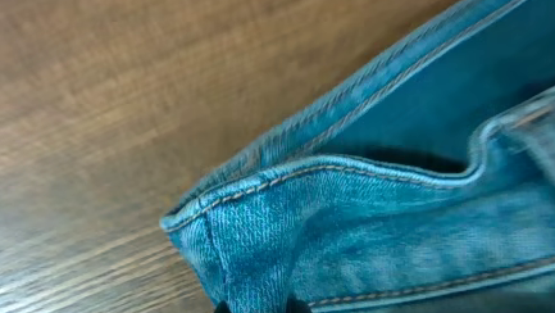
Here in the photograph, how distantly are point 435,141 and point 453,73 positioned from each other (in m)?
0.020

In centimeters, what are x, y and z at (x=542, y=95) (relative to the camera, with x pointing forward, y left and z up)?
(11.5, -7.1, 1.6)

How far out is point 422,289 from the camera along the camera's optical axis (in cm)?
10.7

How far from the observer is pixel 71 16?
12.1 centimetres

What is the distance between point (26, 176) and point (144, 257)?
0.135ft

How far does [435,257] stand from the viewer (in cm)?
10.7

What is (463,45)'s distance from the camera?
0.116 metres

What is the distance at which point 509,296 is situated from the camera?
0.107 metres

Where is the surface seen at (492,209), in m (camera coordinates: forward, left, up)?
(0.109, -0.056, -0.014)

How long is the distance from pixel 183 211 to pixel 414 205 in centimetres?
5.9

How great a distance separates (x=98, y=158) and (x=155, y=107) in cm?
2.2

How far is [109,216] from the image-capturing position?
11.2 centimetres

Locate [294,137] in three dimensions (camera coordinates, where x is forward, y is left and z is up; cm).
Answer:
(11.1, -0.4, 0.5)

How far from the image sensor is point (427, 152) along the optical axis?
11.1 centimetres

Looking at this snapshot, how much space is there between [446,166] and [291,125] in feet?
0.138

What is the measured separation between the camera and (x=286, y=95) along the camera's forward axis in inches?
4.63

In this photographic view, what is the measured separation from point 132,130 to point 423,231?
0.083 metres

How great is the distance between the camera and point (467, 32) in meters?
0.117
